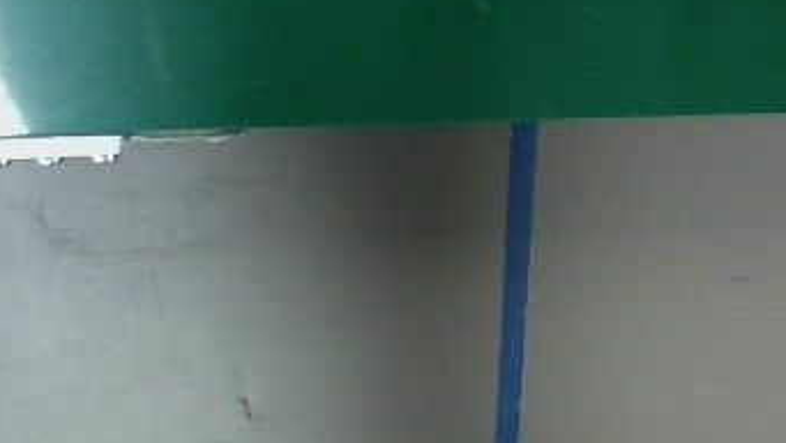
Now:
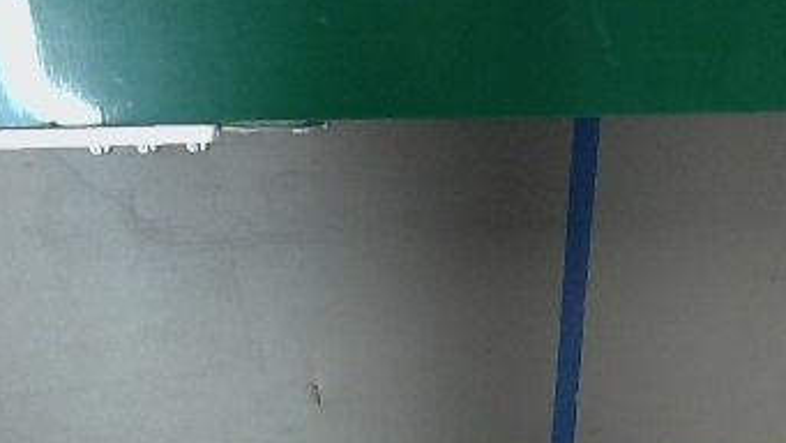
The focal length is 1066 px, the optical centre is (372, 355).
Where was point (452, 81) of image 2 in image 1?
[379, 88]
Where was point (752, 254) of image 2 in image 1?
[699, 257]
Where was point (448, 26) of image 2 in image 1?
[372, 29]
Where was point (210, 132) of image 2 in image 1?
[118, 143]
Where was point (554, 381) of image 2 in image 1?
[496, 390]
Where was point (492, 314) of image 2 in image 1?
[430, 323]
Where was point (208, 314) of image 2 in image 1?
[129, 329]
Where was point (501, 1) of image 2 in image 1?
[429, 1]
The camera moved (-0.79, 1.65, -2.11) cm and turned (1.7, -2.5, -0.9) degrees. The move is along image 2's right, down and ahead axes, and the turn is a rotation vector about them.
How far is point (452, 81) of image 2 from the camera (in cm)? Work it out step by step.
In image 1: (379, 88)
Lens distortion: small
With the camera's turn undone = (379, 88) rotated by (-1.7, 2.5, 0.9) degrees = (429, 122)
Disparity in y = 122 - 81 = 41 px
Pixels from centre = 122 - 355 = -233 px
Depth = (focal length · move down - pixels from centre · move ahead) / disparity = (1066 · 1.65 - (-233) · (-2.11)) / 41 = (1758.9 - 491.63) / 41 = 1267.27 / 41 = 30.9 cm
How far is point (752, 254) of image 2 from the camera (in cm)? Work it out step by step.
In image 1: (699, 257)
Lens distortion: small
With the camera's turn undone = (699, 257) rotated by (-1.7, 2.5, 0.9) degrees = (751, 293)
Disparity in y = 293 - 254 = 39 px
Pixels from centre = 293 - 355 = -62 px
Depth = (focal length · move down - pixels from centre · move ahead) / disparity = (1066 · 1.65 - (-62) · (-2.11)) / 39 = (1758.9 - 130.82) / 39 = 1628.08 / 39 = 41.7 cm
